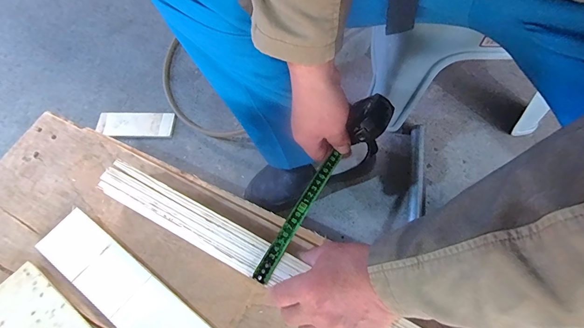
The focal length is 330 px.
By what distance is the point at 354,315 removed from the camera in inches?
12.88

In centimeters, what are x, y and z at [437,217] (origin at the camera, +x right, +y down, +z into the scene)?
(13.0, 4.8, 29.7)

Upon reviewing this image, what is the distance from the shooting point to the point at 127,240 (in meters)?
0.48

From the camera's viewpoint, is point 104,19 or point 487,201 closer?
point 487,201

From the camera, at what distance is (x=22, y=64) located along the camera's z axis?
0.88 meters

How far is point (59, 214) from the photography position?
0.50 meters

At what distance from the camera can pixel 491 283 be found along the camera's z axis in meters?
0.24

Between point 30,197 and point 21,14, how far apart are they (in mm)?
753

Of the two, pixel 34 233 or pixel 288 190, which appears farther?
pixel 288 190

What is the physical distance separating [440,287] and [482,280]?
36mm

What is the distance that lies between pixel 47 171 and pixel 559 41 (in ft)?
2.24

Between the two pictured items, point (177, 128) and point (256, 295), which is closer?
point (256, 295)

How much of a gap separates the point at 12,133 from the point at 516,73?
117.4 cm

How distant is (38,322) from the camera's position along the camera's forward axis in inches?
16.69

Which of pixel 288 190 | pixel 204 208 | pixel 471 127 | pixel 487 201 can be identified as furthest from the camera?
pixel 471 127

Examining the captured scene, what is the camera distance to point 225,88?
1.664 feet

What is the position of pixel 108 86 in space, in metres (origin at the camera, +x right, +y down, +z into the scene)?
(-0.460, -0.195, 0.838)

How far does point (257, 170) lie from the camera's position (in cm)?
69.8

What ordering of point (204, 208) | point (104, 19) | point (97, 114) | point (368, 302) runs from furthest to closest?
point (104, 19) > point (97, 114) > point (204, 208) > point (368, 302)

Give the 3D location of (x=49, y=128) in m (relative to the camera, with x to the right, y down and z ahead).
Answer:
(-0.412, -0.060, 0.567)

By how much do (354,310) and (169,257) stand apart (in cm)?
27.4

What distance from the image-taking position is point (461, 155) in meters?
0.69

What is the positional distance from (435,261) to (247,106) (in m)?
0.35
